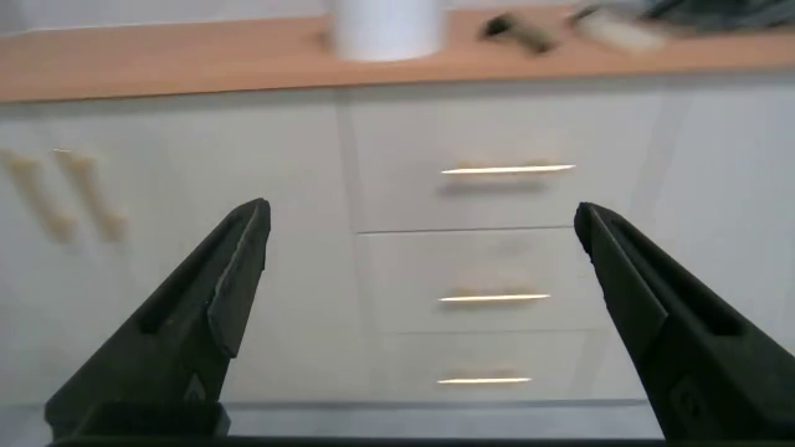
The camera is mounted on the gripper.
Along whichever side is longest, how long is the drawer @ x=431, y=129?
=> It measures roughly 38.3cm.
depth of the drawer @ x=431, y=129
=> Depth: 51.5cm.
